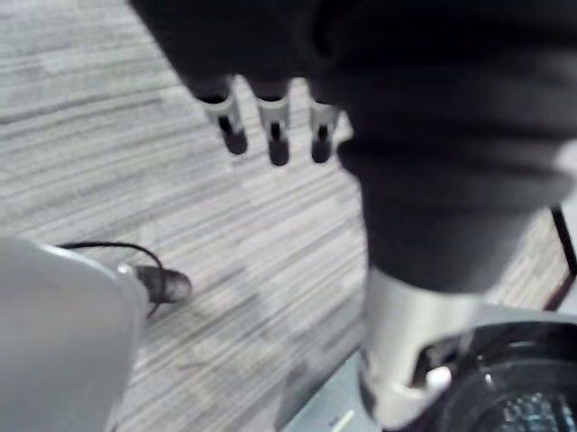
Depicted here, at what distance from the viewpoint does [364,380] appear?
8.8cm

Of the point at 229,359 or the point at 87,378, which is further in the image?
the point at 229,359

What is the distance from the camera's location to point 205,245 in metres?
0.598

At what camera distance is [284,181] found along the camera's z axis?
0.709 metres

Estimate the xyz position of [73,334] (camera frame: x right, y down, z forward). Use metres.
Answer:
(-0.090, 0.045, 0.109)

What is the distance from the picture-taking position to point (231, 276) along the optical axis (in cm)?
61.7

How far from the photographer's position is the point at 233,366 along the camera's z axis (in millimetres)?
597

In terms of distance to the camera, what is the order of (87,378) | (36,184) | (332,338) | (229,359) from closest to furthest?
(87,378) → (36,184) → (229,359) → (332,338)

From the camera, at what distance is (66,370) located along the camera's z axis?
4.06 inches

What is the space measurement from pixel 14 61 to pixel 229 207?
1.506 feet

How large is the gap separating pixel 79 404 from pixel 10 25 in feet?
2.324

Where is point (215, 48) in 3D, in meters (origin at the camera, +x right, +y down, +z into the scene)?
(-0.022, -0.046, 0.072)

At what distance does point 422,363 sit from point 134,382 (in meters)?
0.616

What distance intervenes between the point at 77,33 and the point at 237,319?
2.183 ft

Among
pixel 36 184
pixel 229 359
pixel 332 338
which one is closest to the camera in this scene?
pixel 36 184

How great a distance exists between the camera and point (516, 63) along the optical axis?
0.039 m

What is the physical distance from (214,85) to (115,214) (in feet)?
1.755

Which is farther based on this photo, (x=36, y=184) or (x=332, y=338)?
(x=332, y=338)

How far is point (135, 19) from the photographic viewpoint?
586 mm

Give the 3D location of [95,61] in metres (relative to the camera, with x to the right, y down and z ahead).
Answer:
(-0.400, -0.317, 0.540)

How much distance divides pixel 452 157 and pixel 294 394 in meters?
0.744

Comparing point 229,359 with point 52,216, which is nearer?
point 52,216

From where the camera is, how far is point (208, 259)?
59.9 cm
